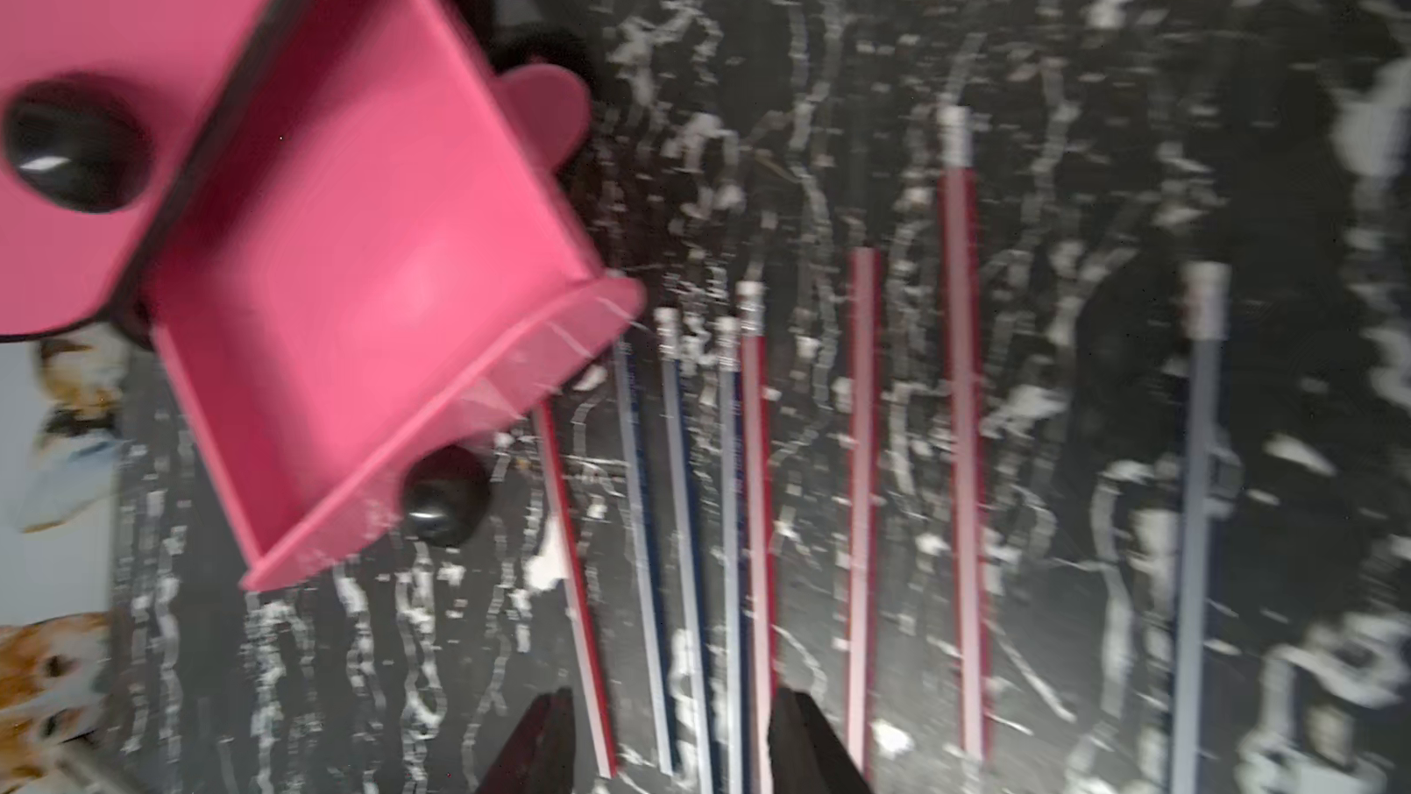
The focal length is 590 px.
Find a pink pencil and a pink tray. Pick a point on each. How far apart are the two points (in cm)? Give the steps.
Pink pencil: at (958, 191), depth: about 18.9 cm
Pink tray: at (379, 289), depth: about 22.4 cm
Gap across the image: about 20.4 cm
Depth gap = 22.4 - 18.9 = 3.5 cm
Total distance = sqrt(gap across the image^2 + depth gap^2) = sqrt(20.4^2 + 3.5^2) = 20.7 cm
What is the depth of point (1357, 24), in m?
0.149
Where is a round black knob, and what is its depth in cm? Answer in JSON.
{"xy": [76, 147], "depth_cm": 14.7}
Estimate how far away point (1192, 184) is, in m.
0.163
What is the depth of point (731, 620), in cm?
22.0
